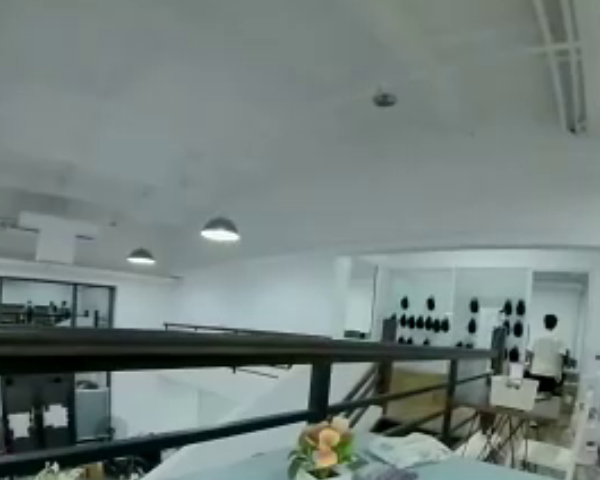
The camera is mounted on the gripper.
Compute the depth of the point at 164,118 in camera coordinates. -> 403.7 cm
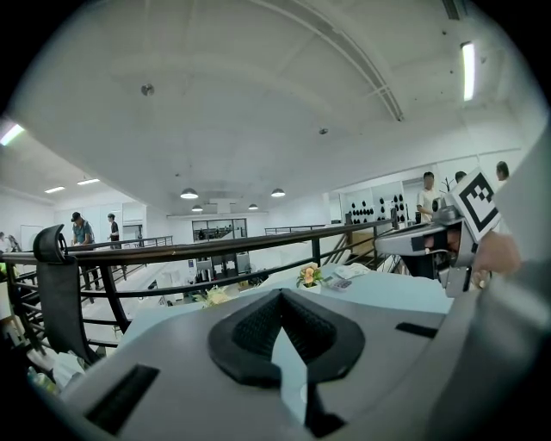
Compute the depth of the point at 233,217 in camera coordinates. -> 680.1 cm
